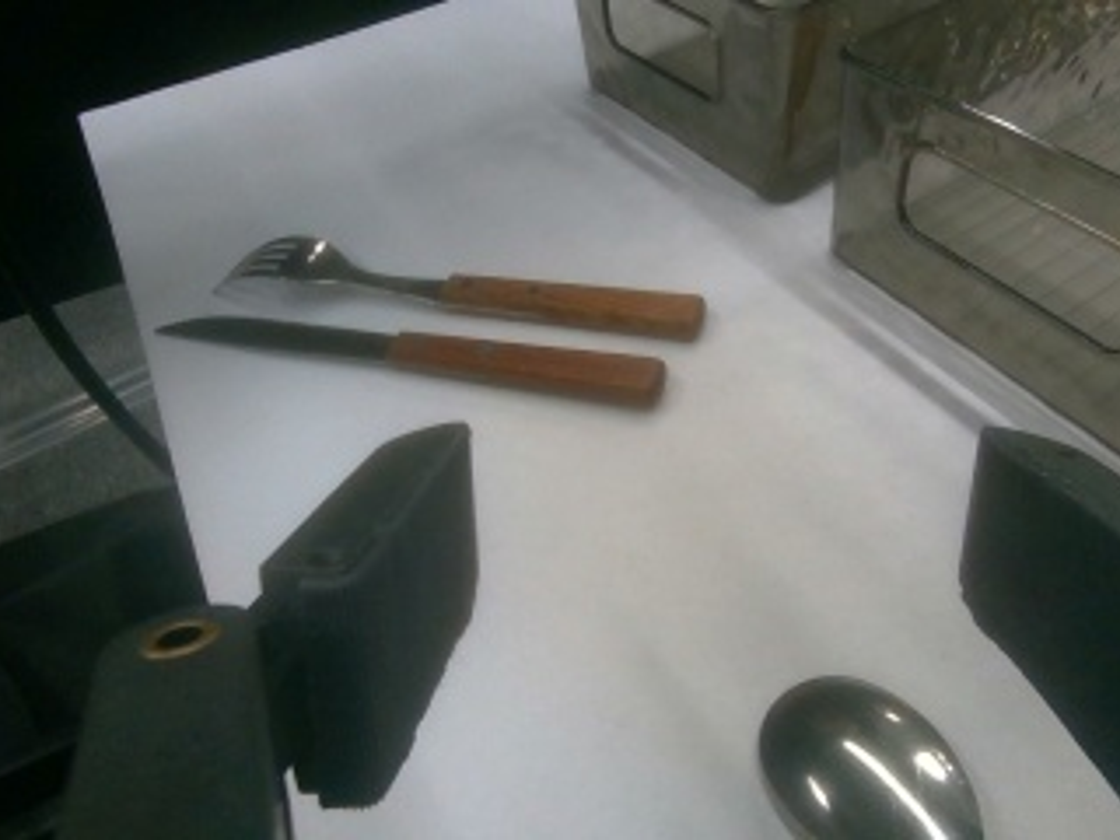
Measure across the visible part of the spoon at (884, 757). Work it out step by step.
True size ≈ 4.3 cm
Endpoints: (761, 757), (953, 757)
Size in pixels = 953 − 761 = 192 px
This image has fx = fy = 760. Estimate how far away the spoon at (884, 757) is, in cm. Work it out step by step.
Depth = focal length × true size / size in pixels = 760 × 4.3 / 192 = 17.0 cm
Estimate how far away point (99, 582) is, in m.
0.27
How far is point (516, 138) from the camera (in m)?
0.36
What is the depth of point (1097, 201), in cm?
18.2
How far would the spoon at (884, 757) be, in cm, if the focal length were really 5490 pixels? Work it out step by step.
Depth = focal length × true size / size in pixels = 5490 × 4.3 / 192 = 123.0 cm
